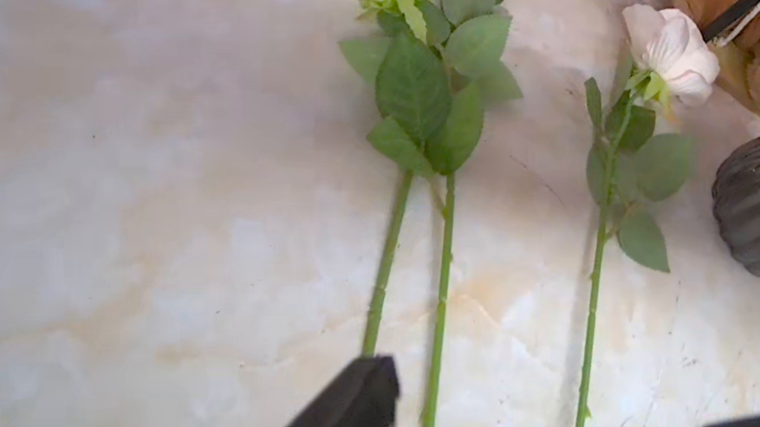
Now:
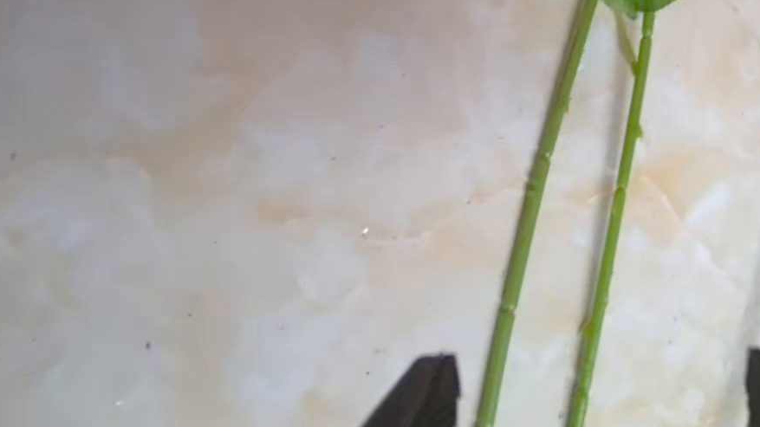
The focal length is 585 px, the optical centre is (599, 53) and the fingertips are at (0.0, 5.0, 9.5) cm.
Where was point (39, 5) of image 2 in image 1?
[9, 235]
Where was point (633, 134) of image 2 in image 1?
[448, 262]
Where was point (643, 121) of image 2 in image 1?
[456, 252]
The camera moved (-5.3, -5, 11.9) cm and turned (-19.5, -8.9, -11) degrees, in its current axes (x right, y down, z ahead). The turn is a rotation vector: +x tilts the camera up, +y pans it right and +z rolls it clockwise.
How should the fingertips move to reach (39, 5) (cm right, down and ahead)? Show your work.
Match in image 1: (9, 235)
Lens distortion: small
With the camera's turn undone = (9, 235) rotated by (19.5, 8.9, 11) degrees = (172, -69)
Shift in x = 172 - 39 = 133 px
Pixels from centre = 172 - 599 = -427 px
Depth = (focal length * move right - pixels from centre * move ahead) / shift = (585 * (-5.3) - (-427) * 11.9) / 133 = (-3100.5 - (-5081.3)) / 133 = 1980.8 / 133 = 14.9 cm
Right of the camera = (x - centre x) * depth / focal length = (39 - 599) * 14.9 / 585 = -14.3 cm
Down from the camera = (y - centre y) * depth / focal length = (5 - 53) * 14.9 / 585 = -1.2 cm
Offset = (right, down, depth) - fingertips = (-14.3, -1.2, 14.9) - (0.0, 5.0, 9.5) = (-14.3, -6.2, 5.4) cm
Would closing now pinch that exact spot? no
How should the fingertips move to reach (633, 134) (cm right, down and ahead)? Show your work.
Match in image 1: (448, 262)
Lens distortion: small, but non-square pixels can throw off triangulation
Estimated depth: about 23.0 cm
Right of the camera: about 1.3 cm
Down from the camera: about 3.0 cm
Offset = (right, down, depth) - fingertips = (1.3, 3.0, 23.0) - (0.0, 5.0, 9.5) = (1.3, -2.0, 13.5) cm
Would closing now pinch that exact spot? no
